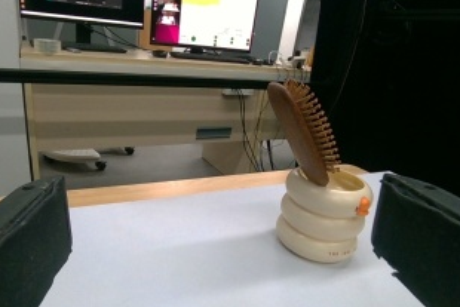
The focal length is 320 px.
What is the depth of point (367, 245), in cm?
44.4
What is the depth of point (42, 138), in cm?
142.7
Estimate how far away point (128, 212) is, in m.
0.47
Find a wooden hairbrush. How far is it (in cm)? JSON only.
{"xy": [301, 119], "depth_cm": 33.1}
